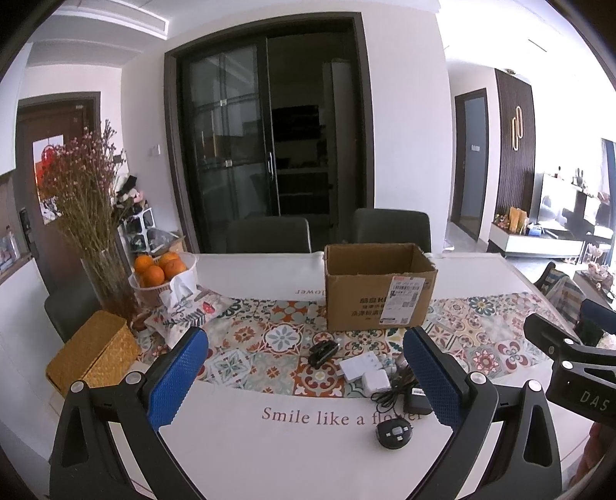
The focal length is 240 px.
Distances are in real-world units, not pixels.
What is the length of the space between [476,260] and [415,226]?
32.6 centimetres

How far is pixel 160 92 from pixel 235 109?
29.29 inches

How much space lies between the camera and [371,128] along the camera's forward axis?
53.79 inches

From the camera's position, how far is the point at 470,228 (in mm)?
3075

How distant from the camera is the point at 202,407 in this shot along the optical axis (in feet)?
1.163

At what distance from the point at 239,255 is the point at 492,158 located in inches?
120.11

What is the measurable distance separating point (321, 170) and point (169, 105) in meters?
2.256

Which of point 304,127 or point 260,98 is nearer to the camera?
point 260,98

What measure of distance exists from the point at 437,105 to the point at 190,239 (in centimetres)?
228.1

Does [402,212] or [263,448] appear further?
[402,212]

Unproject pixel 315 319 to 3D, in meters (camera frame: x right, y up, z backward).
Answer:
(0.024, -0.143, -0.577)

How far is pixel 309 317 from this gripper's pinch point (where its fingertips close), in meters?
0.467

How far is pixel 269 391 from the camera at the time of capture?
1.296 feet

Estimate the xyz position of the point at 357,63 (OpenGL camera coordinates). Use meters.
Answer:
(0.387, 1.472, -1.270)

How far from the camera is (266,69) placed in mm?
1311

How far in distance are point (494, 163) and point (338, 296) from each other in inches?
117.62

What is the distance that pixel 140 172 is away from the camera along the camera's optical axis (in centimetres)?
166.5

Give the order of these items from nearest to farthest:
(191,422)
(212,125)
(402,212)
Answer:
(191,422)
(402,212)
(212,125)

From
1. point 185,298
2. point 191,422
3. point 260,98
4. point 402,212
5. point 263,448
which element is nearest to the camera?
point 263,448

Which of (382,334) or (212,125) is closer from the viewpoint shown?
(382,334)

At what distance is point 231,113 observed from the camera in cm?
151.0

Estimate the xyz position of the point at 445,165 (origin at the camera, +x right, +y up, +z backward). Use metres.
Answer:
(1.023, 0.703, -1.404)

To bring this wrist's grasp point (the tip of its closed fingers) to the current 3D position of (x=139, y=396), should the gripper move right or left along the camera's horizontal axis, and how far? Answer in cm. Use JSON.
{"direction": "left", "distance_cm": 5.6}

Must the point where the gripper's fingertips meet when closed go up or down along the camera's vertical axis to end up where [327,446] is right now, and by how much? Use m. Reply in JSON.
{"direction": "down", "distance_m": 0.258}

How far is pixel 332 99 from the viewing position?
4.937 ft

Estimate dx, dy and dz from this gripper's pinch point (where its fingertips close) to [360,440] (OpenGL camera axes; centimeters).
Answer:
(8.8, -25.3, -16.1)

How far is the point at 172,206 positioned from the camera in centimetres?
179.6
